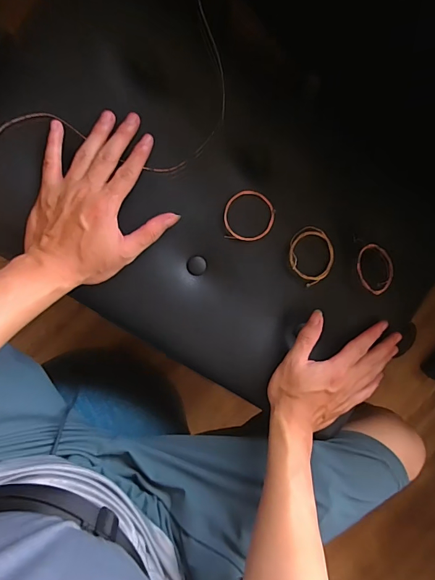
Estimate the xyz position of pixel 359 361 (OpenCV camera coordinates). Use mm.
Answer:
(163, 82, 442)

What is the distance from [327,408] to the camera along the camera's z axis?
436 millimetres

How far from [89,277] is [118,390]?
23.82 inches

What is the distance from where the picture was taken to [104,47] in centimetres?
41.4

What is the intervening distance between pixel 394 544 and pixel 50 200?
1.414 meters

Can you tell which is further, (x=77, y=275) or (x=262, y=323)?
(x=262, y=323)

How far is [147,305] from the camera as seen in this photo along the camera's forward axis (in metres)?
0.419

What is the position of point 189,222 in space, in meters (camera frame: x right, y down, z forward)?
(-0.030, -0.073, 0.414)

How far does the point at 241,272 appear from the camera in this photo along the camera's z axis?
42.9 cm

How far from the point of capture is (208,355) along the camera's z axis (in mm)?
434

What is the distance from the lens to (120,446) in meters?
0.466

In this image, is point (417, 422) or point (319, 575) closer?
point (319, 575)

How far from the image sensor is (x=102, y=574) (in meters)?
0.273

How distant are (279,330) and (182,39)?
334 millimetres

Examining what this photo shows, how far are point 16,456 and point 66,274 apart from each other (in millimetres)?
216

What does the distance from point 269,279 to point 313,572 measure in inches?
10.90

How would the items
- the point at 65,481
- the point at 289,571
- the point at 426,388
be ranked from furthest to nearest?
the point at 426,388 → the point at 65,481 → the point at 289,571

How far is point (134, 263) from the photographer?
0.408m

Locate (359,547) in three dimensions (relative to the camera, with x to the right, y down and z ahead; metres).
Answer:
(0.436, 0.788, 1.181)

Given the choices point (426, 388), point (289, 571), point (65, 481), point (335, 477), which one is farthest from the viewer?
point (426, 388)

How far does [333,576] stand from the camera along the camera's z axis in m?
1.165

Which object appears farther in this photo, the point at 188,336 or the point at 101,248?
the point at 188,336

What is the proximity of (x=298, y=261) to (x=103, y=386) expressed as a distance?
0.648 m
